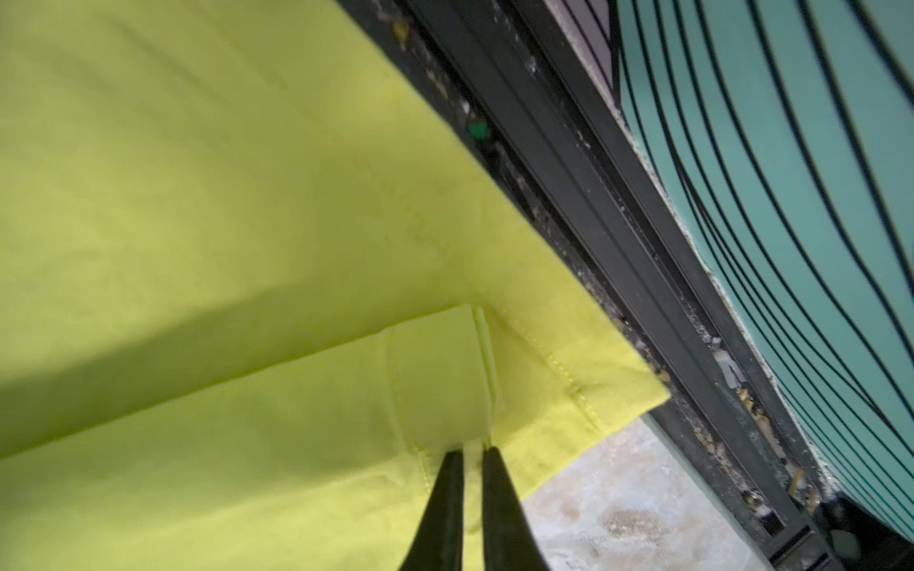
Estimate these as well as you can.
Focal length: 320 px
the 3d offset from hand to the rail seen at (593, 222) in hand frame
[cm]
right: 4.8; up: 5.3; forward: 5.5
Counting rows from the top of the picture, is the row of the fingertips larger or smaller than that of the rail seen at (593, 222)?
larger
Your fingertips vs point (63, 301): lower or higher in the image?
lower
